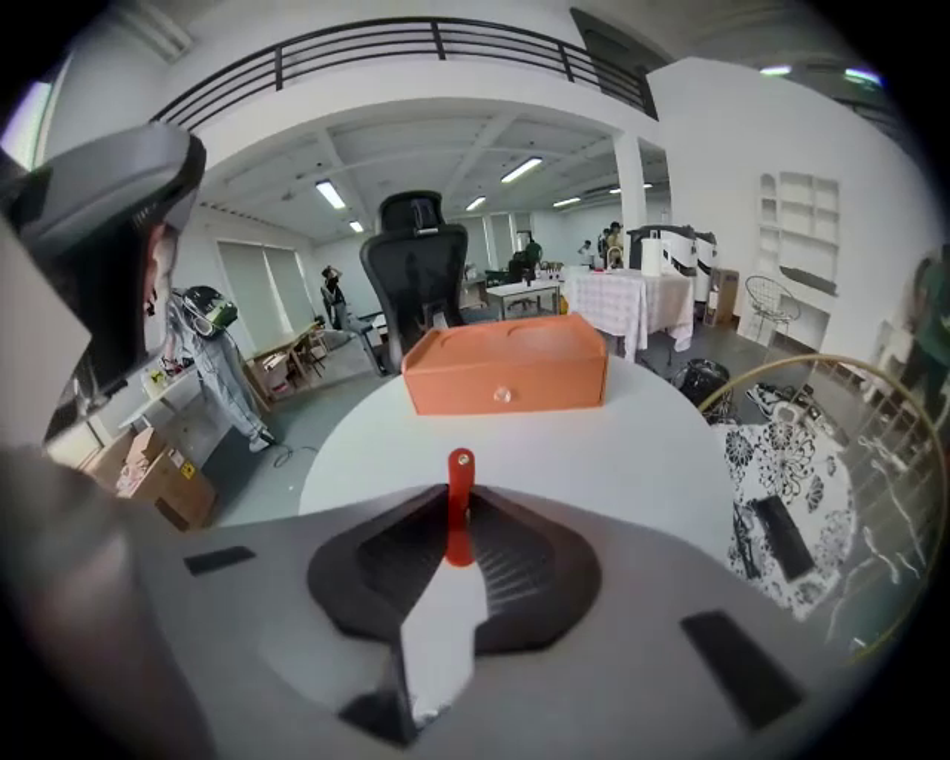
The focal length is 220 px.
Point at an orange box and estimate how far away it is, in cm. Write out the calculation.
Pixel: (506, 367)
Opposite edges: (403, 375), (607, 359)
Span in the image = sqrt((607 - 403)**2 + (375 - 359)**2) = 205 px
Actual span ~ 23.4 cm
Distance from the camera = focal length * actual span / span in the image = 220 * 23.4 / 205 = 25.1 cm
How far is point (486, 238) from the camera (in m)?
5.183
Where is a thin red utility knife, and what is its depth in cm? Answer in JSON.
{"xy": [460, 509], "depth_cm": 9.8}
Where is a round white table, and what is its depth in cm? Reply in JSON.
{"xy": [609, 446], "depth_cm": 19.2}
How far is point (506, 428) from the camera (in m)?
0.245
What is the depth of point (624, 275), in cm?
116.7
